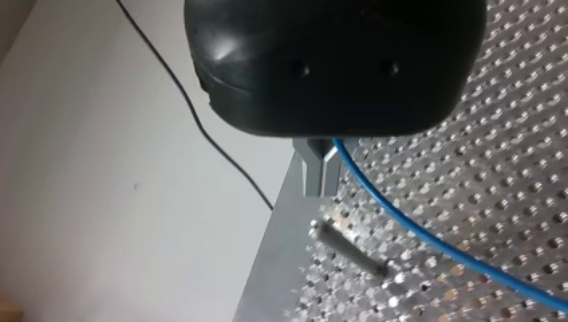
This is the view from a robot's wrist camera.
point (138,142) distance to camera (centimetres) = 143
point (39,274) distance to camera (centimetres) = 139
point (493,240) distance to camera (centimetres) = 32
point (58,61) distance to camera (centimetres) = 180
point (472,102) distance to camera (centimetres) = 37
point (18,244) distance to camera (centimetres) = 148
